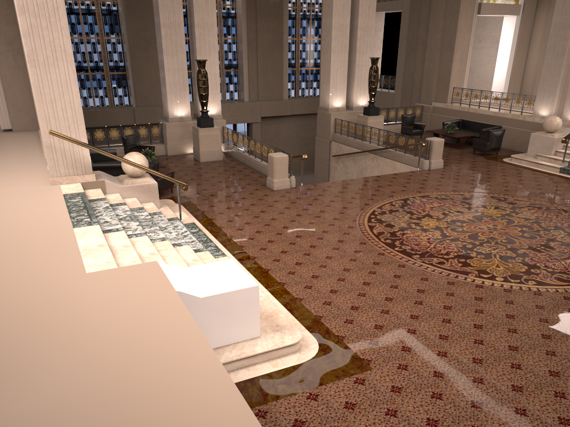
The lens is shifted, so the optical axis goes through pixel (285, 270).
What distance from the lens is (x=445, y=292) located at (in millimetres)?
7032

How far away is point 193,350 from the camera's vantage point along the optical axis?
13.1ft

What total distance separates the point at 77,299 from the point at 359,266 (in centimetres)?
444

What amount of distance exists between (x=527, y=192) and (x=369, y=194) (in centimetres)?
381

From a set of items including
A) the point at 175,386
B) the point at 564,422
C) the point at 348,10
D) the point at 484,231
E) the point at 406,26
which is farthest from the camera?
the point at 406,26

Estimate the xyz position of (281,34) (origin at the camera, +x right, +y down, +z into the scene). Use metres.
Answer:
(-0.14, -10.83, 22.53)

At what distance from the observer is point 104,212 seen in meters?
7.64

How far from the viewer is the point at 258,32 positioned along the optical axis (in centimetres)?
2202

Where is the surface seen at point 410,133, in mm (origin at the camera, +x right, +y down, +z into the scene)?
(4568, -4956, 17848)

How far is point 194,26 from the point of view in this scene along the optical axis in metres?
14.6

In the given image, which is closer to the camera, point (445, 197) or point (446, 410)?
point (446, 410)

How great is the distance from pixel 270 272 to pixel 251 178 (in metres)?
5.84

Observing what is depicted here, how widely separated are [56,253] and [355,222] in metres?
5.73

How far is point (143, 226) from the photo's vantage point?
25.6 ft

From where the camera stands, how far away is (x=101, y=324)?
4362 millimetres

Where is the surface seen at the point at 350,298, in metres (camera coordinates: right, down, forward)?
(0.91, 0.41, 6.84)

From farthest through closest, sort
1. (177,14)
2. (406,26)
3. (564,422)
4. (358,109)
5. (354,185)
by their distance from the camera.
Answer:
(406,26)
(358,109)
(177,14)
(354,185)
(564,422)

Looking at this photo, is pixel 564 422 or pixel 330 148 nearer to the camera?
pixel 564 422

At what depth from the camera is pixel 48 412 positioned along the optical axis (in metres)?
3.33

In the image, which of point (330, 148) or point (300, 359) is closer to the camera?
point (300, 359)

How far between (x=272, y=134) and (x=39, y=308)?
69.6 ft

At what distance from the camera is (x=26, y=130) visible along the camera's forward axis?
13.7 m

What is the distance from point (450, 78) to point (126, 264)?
16.8m
